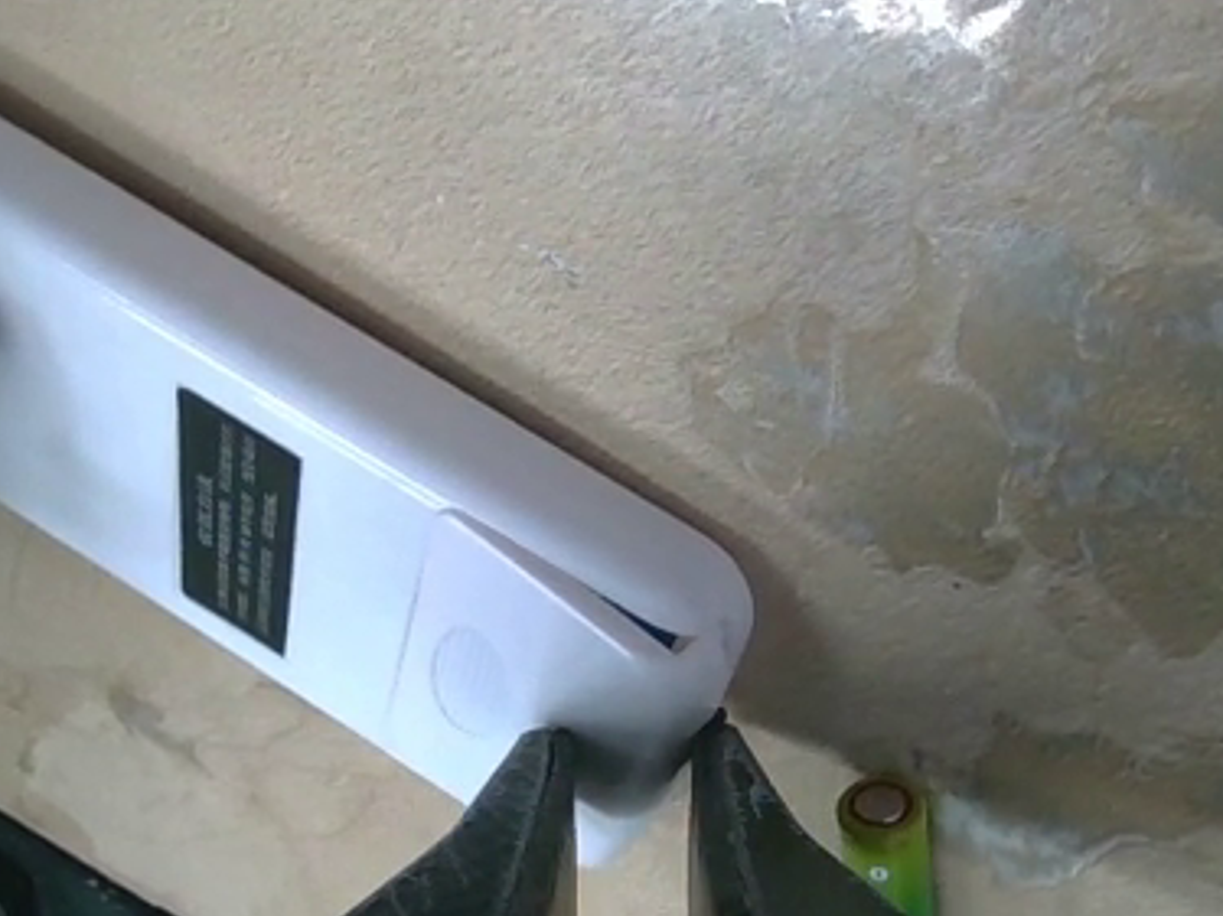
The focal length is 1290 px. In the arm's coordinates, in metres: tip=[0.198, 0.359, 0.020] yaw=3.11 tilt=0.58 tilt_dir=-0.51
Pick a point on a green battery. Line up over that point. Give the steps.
Green battery: pixel (885, 819)
Where the gripper would land: (633, 750)
Gap right in the picture ≈ 0.028 m
Gap up in the picture ≈ -0.004 m
Picture right, in the arm's axes = (cos(yaw), sin(yaw)) = (cos(3.11), sin(3.11)) = (-1.000, 0.032)
Picture up, in the arm's axes = (-sin(yaw), cos(yaw)) = (-0.032, -1.000)
Move = gap right × picture right + gap up × picture up = 0.028 × (-1.000, 0.032) + (-0.004) × (-0.032, -1.000) = (-0.028, 0.005) m
Target = tip + move = (0.198, 0.359) + (-0.028, 0.005) = (0.170, 0.364) m
Distance to move = √((-0.028)² + 0.005²) = 0.028 m
Lined up before moving (within 0.02 m)? 0.028 ≥ 0.02, so no
